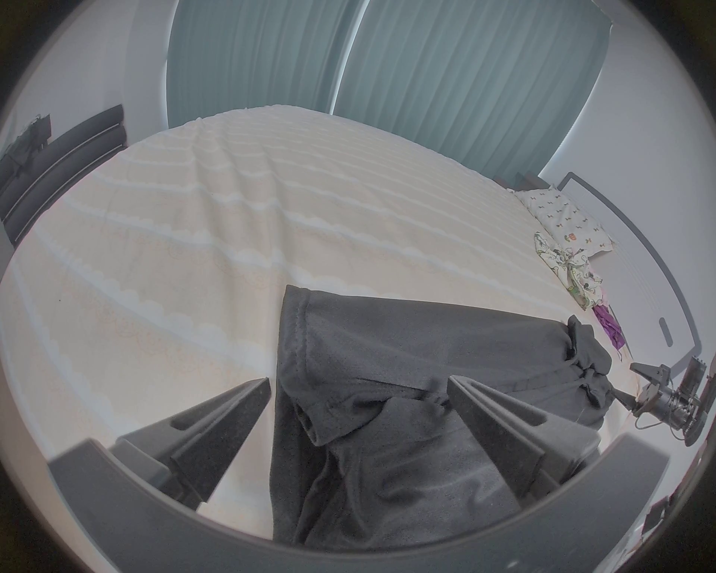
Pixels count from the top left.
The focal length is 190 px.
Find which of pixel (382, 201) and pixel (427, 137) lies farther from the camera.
Pixel (427, 137)
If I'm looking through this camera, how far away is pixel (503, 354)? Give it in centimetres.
About 14.9 cm
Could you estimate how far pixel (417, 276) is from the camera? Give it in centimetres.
About 20.1 cm
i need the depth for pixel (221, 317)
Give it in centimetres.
About 11.5 cm
